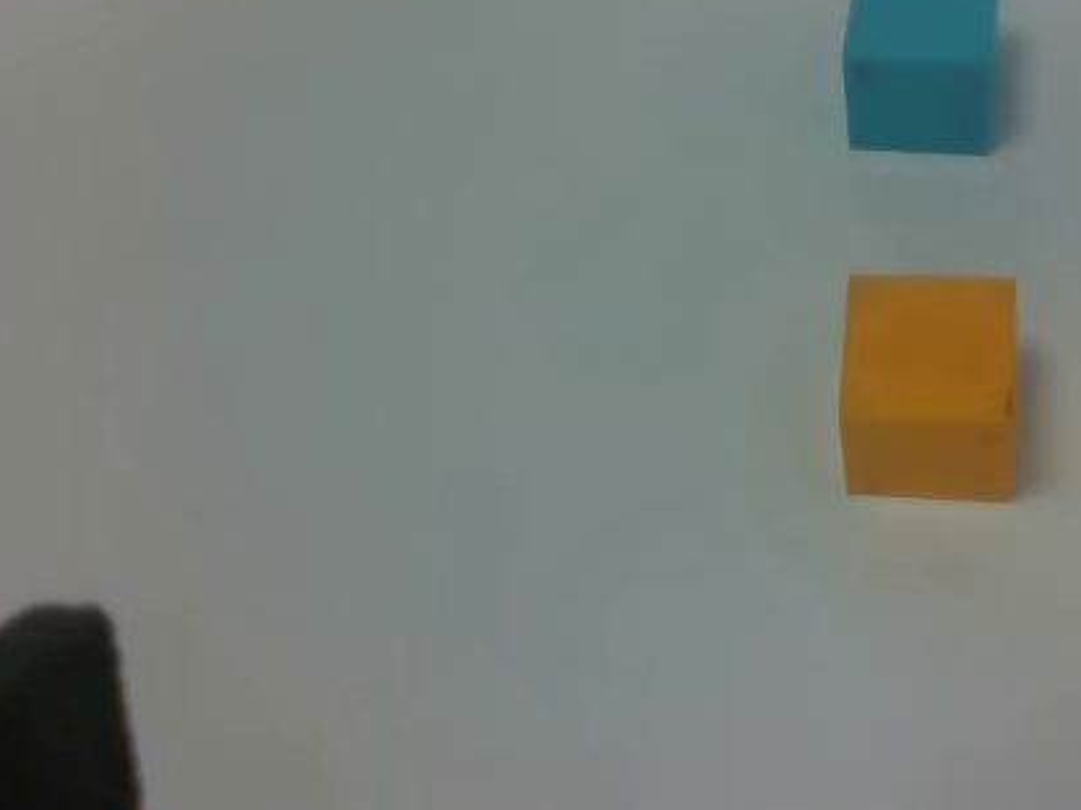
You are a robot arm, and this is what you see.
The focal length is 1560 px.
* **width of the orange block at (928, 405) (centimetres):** 3.8
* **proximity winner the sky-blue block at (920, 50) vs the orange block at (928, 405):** orange block
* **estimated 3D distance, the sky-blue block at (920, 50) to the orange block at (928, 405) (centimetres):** 10.5
